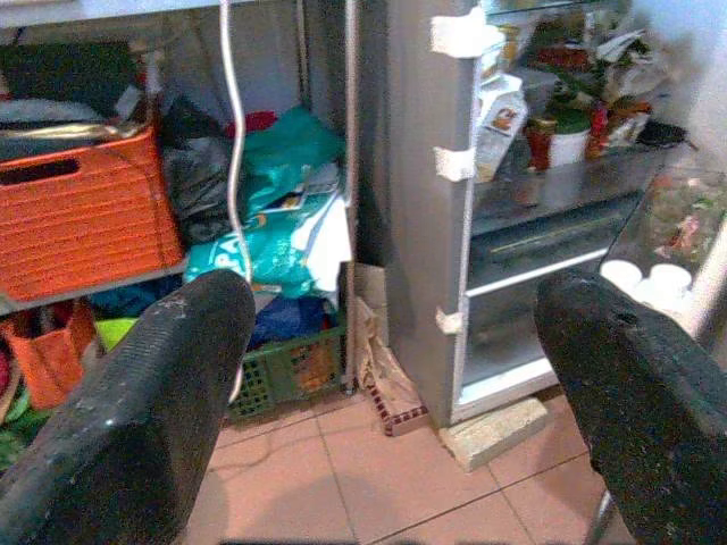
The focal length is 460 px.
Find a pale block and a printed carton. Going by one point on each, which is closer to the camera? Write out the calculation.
Pale block: pixel (492, 429), depth ~ 87.2 cm
Printed carton: pixel (500, 112), depth ~ 68.3 cm
Comparison: 68.3 < 87.2
Closer to the camera: printed carton
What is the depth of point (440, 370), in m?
0.787
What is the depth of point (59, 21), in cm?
48.0
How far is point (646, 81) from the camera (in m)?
0.771
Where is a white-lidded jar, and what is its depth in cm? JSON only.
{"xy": [565, 133], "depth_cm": 76.7}
